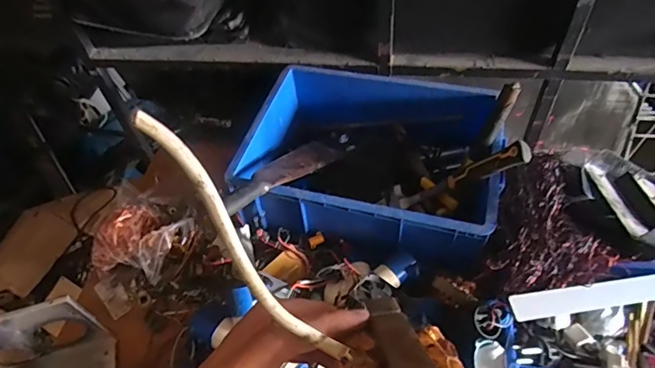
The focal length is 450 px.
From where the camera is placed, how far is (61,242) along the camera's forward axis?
132.1cm

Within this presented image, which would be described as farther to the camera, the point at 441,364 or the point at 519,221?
the point at 519,221

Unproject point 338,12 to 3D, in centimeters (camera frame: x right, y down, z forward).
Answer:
(2.3, -36.7, 97.1)

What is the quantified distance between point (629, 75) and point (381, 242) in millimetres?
645

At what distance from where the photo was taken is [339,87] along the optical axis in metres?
1.032

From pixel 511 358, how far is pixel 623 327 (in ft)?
0.630

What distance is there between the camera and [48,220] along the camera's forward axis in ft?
4.469

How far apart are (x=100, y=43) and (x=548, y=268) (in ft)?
3.600

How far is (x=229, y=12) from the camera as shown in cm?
105.8

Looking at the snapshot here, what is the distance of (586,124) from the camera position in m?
1.372

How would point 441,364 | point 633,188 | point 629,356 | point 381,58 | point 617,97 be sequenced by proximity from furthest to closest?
1. point 617,97
2. point 381,58
3. point 633,188
4. point 629,356
5. point 441,364

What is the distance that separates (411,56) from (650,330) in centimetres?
67.8

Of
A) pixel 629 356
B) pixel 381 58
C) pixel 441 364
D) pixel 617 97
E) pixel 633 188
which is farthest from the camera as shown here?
pixel 617 97

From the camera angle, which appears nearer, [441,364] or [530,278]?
[441,364]

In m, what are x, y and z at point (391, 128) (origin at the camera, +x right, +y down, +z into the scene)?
(0.147, -0.126, 1.039)

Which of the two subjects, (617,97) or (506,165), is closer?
(506,165)

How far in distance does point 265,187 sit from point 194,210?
271 mm

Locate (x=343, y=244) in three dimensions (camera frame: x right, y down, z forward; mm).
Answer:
(32, 117, 873)

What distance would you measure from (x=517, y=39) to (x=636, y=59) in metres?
0.253

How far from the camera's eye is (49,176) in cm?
154.4

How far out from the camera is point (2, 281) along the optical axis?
4.096ft

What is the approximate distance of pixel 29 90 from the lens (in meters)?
1.775

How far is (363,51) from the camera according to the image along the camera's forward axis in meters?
1.020
